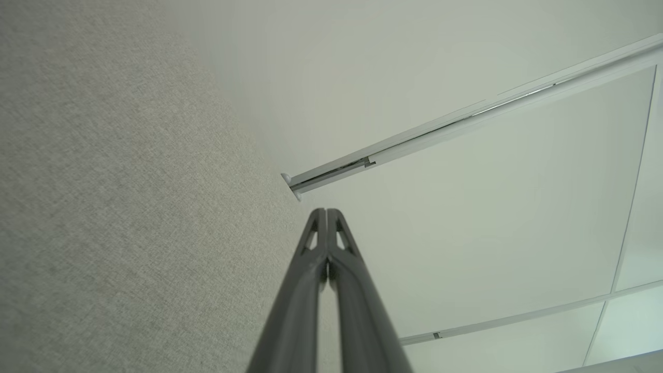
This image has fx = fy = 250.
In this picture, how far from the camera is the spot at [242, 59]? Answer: 63.4 cm.
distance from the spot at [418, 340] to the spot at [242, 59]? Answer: 144.2 cm.
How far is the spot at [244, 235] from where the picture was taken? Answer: 27.3 cm.
